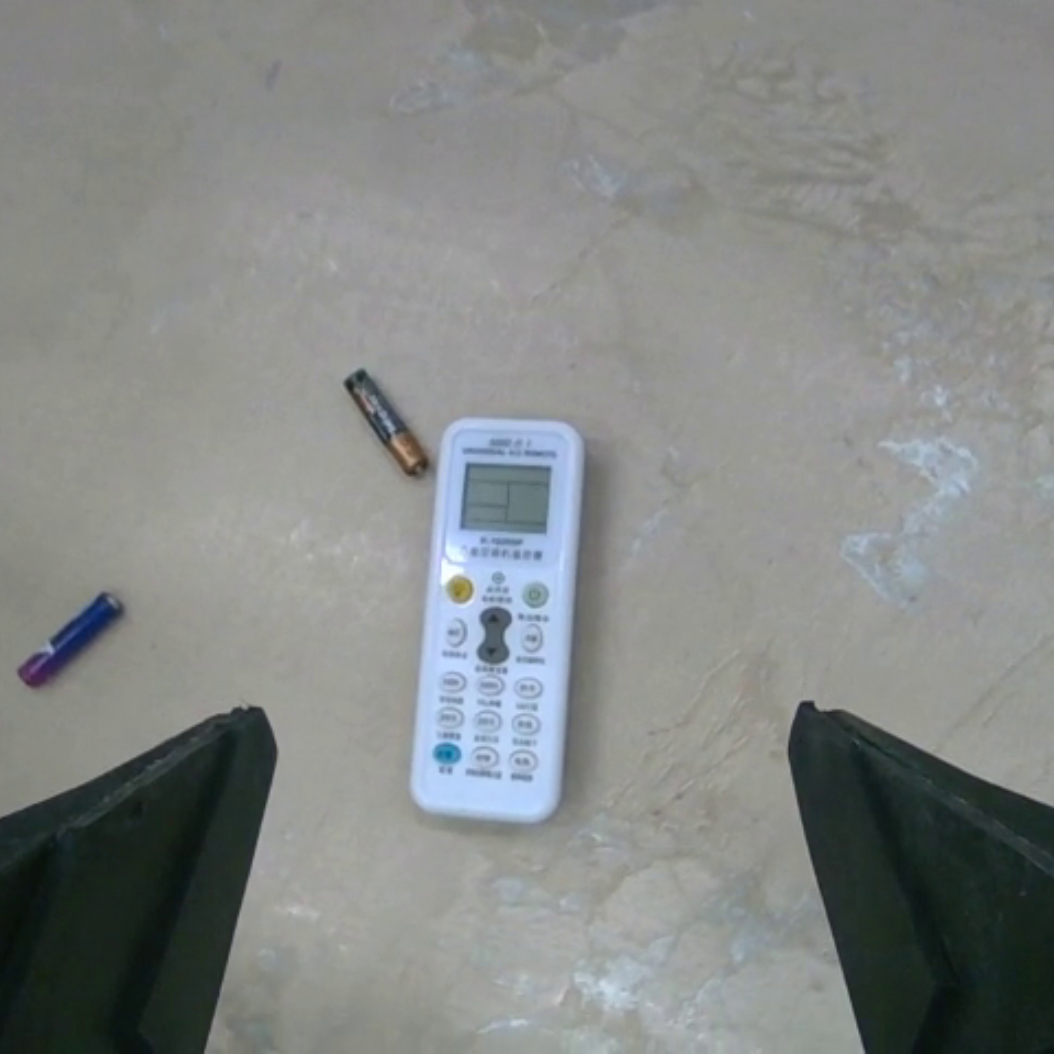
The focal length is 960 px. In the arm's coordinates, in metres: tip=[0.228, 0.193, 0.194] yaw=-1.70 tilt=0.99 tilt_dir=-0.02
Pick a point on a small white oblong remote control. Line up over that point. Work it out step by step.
Small white oblong remote control: at (508, 492)
Where the gripper would land: (622, 704)
Gap right in the image ≈ -0.034 m
Gap up in the image ≈ 0.069 m
Image right, in the arm's axes = (cos(yaw), sin(yaw)) = (cos(-1.70), sin(-1.70)) = (-0.129, -0.992)
Image up, in the arm's axes = (-sin(yaw), cos(yaw)) = (0.992, -0.129)
Move = gap right · image right + gap up · image up = -0.034 · (-0.129, -0.992) + 0.069 · (0.992, -0.129) = (0.073, 0.025) m
New position = tip + move = (0.228, 0.193) + (0.073, 0.025) = (0.301, 0.218) m
Distance to move = √(0.073² + 0.025²) = 0.077 m
Already lined up (within 0.02 m)? 0.077 ≥ 0.02, so no
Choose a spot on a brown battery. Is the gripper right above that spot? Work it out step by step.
Brown battery: at (398, 440)
Where the gripper would land: (622, 704)
Gap right in the image ≈ -0.076 m
Gap up in the image ≈ 0.092 m
Image right, in the arm's axes = (cos(yaw), sin(yaw)) = (cos(-1.70), sin(-1.70)) = (-0.129, -0.992)
Image up, in the arm's axes = (-sin(yaw), cos(yaw)) = (0.992, -0.129)
Move = gap right · image right + gap up · image up = -0.076 · (-0.129, -0.992) + 0.092 · (0.992, -0.129) = (0.101, 0.064) m
New position = tip + move = (0.228, 0.193) + (0.101, 0.064) = (0.329, 0.257) m
Distance to move = √(0.101² + 0.064²) = 0.120 m
Lined up (within 0.02 m)? 0.120 ≥ 0.02, so no
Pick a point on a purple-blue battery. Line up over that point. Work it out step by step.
Purple-blue battery: at (102, 613)
Where the gripper would land: (622, 704)
Gap right in the image ≈ -0.188 m
Gap up in the image ≈ 0.032 m
Image right, in the arm's axes = (cos(yaw), sin(yaw)) = (cos(-1.70), sin(-1.70)) = (-0.129, -0.992)
Image up, in the arm's axes = (-sin(yaw), cos(yaw)) = (0.992, -0.129)
Move = gap right · image right + gap up · image up = -0.188 · (-0.129, -0.992) + 0.032 · (0.992, -0.129) = (0.056, 0.182) m
New position = tip + move = (0.228, 0.193) + (0.056, 0.182) = (0.284, 0.375) m
Distance to move = √(0.056² + 0.182²) = 0.190 m
Already lined up (within 0.02 m)? 0.190 ≥ 0.02, so no
